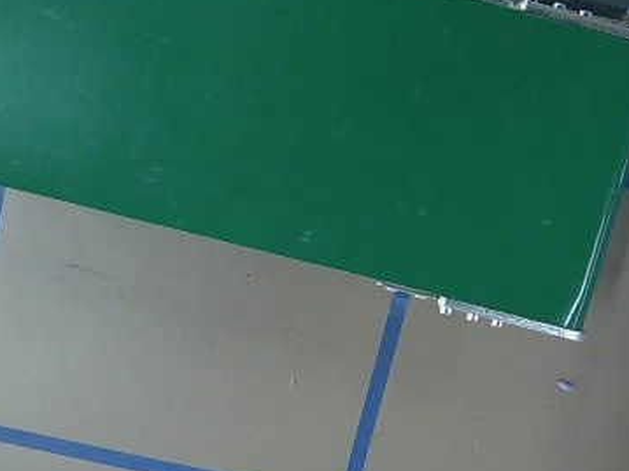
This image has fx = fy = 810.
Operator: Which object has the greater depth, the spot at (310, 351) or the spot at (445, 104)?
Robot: the spot at (310, 351)
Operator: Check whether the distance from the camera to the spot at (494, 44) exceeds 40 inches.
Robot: no
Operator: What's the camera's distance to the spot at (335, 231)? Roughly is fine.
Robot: approximately 16 inches
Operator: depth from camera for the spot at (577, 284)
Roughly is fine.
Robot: approximately 16 inches
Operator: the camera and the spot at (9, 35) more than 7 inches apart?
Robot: yes
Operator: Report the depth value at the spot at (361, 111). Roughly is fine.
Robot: approximately 16 inches
